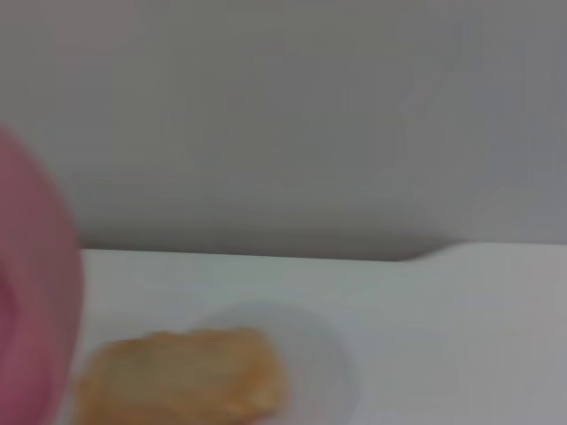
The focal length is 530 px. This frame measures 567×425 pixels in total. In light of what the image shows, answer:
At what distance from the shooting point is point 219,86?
1.267ft

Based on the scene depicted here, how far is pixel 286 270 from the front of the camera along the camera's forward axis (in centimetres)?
45.7

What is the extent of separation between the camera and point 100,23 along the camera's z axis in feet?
1.23

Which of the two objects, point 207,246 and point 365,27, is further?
point 207,246

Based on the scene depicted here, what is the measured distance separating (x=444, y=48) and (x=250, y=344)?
22.9 centimetres

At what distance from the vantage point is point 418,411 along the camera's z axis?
349 millimetres

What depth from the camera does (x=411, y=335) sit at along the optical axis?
0.39 m

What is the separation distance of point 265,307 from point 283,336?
3.3 centimetres

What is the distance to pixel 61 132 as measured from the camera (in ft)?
1.50

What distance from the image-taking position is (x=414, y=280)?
429 millimetres

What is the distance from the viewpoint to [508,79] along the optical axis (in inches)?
13.14

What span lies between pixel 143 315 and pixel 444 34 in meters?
0.31

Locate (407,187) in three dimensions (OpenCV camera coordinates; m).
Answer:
(0.091, -0.020, 0.413)

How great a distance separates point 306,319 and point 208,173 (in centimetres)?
14.6

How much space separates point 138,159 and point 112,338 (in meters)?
0.15

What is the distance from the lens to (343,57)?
347 millimetres

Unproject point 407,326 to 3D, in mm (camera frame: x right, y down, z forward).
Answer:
(87, 83, 398)

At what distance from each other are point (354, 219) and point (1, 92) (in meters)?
0.31

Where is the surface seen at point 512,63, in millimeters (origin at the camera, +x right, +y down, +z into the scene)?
(134, -91, 327)
